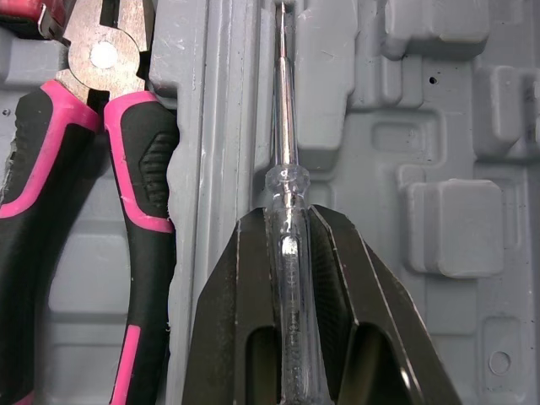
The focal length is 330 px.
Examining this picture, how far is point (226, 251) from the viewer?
81 mm

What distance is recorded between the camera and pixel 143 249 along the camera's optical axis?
3.86 inches

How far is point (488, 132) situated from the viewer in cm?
11.1

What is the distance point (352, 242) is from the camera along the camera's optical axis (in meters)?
0.075

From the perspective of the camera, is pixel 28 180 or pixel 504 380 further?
pixel 504 380

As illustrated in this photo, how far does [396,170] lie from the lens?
0.390 ft

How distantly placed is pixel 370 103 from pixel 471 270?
0.206 feet

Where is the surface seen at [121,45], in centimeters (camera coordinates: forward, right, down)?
(10.1, -4.6, -4.8)

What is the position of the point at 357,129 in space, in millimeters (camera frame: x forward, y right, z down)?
(118, 31, -26)

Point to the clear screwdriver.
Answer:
(283, 177)

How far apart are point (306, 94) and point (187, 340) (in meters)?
0.082

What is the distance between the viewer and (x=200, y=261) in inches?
3.80

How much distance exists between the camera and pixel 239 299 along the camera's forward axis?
61mm

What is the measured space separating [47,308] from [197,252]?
5.7cm

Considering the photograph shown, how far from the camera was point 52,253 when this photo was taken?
0.354ft

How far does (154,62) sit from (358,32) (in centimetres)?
6.6
